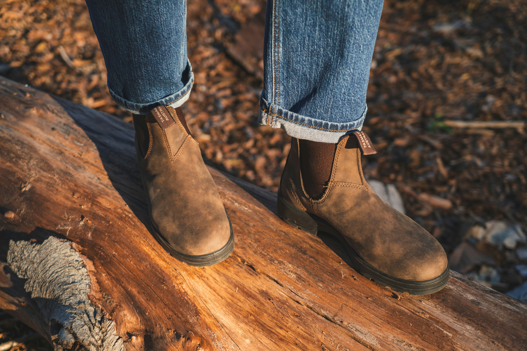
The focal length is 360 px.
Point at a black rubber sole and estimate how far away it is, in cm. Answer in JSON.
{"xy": [356, 260], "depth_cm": 52.7}
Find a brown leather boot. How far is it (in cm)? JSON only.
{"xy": [364, 223], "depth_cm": 52.3}
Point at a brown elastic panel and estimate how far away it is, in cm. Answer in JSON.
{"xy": [316, 166], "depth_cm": 52.5}
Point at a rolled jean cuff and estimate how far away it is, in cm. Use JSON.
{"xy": [307, 124], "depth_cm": 47.8}
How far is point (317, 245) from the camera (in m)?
0.572
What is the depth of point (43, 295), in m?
0.520
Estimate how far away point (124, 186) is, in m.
0.626
